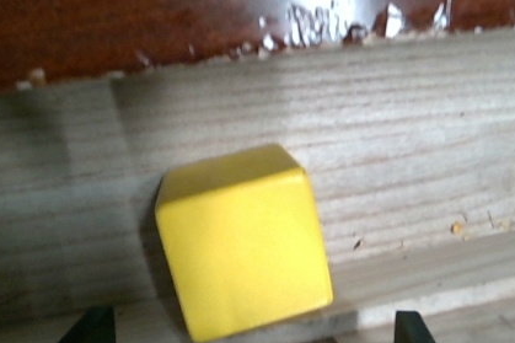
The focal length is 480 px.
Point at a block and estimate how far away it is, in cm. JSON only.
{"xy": [236, 214], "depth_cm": 14.8}
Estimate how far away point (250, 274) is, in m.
0.151
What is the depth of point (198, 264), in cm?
14.8
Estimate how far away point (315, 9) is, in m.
0.105
